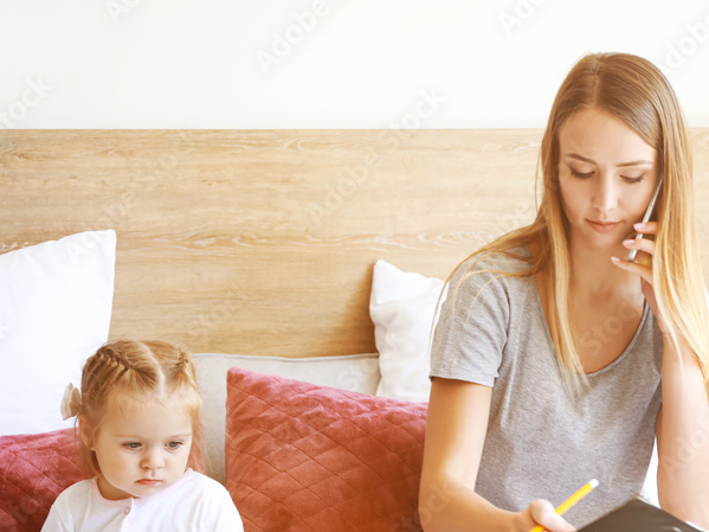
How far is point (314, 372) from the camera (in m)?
1.976
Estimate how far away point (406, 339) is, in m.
2.018
